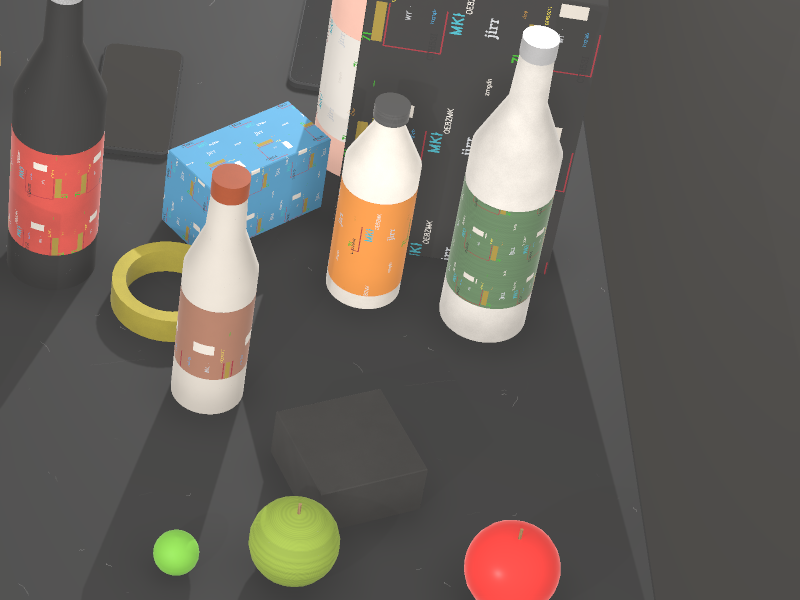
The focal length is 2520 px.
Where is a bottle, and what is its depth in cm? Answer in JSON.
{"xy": [505, 203], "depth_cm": 205.6}
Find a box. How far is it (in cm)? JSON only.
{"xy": [271, 160], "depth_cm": 217.6}
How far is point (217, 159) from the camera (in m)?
2.167
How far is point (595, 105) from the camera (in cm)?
348.8
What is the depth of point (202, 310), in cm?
198.0
